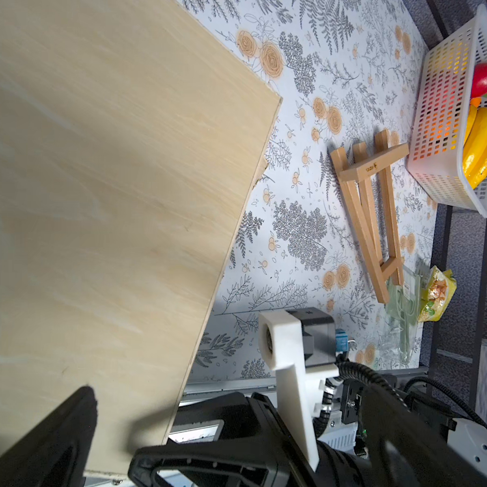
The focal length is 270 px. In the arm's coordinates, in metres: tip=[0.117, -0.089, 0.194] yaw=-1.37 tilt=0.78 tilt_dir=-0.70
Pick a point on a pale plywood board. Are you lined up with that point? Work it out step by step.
Pale plywood board: pixel (50, 137)
Where the gripper would land if lowered vertically: (136, 327)
Offset right in the picture ≈ -0.042 m
Offset up in the picture ≈ 0.103 m
Picture right, in the arm's axes = (cos(yaw), sin(yaw)) = (cos(-1.37), sin(-1.37)) = (0.199, -0.980)
Picture up, in the arm's axes = (-sin(yaw), cos(yaw)) = (0.980, 0.199)
Move = offset right × picture right + offset up × picture up = -0.042 × (0.199, -0.980) + 0.103 × (0.980, 0.199) = (0.093, 0.062) m
New position = tip + move = (0.117, -0.089) + (0.093, 0.062) = (0.210, -0.027) m
Length of the move = √(0.093² + 0.062²) = 0.112 m
Lined up (within 0.02 m)? 0.112 ≥ 0.02, so no
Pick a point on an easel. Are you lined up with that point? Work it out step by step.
Easel: pixel (353, 176)
Where the gripper would land if lowered vertically: (136, 327)
Offset right in the picture ≈ 0.335 m
Offset up in the picture ≈ 0.134 m
Picture right, in the arm's axes = (cos(yaw), sin(yaw)) = (cos(-1.37), sin(-1.37)) = (0.199, -0.980)
Picture up, in the arm's axes = (-sin(yaw), cos(yaw)) = (0.980, 0.199)
Move = offset right × picture right + offset up × picture up = 0.335 × (0.199, -0.980) + 0.134 × (0.980, 0.199) = (0.198, -0.302) m
New position = tip + move = (0.117, -0.089) + (0.198, -0.302) = (0.315, -0.391) m
Length of the move = √(0.198² + (-0.302)²) = 0.361 m
Lined up (within 0.02 m)? 0.361 ≥ 0.02, so no
